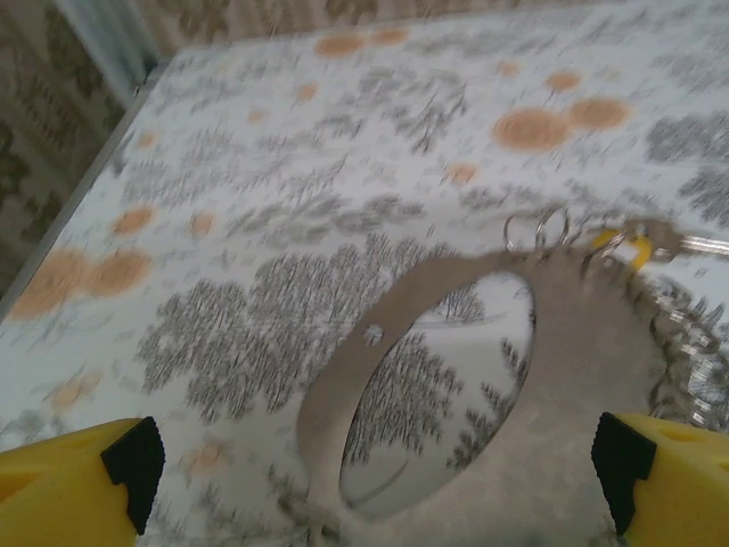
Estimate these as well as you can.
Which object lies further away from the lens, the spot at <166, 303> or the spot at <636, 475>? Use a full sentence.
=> For the spot at <166, 303> versus the spot at <636, 475>, the deeper object is the spot at <166, 303>.
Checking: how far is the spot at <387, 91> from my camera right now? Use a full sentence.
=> Seen from the camera, the spot at <387, 91> lies at a depth of 30.2cm.
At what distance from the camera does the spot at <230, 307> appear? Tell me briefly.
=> The depth of the spot at <230, 307> is 21.0cm.
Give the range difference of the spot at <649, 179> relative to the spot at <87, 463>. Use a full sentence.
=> The spot at <649, 179> is more remote from the camera than the spot at <87, 463> by 14.8cm.
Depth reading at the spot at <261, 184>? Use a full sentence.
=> The estimated depth of the spot at <261, 184> from the camera is 26.1cm.
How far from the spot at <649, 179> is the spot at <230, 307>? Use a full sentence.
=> The Euclidean distance from the spot at <230, 307> to the spot at <649, 179> measures 21.6cm.
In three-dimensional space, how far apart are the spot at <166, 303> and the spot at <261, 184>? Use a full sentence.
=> A string stretched from the spot at <166, 303> to the spot at <261, 184> would measure 8.9cm.
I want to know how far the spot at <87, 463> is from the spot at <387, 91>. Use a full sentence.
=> The direct distance between the spot at <87, 463> and the spot at <387, 91> works out to 28.4cm.
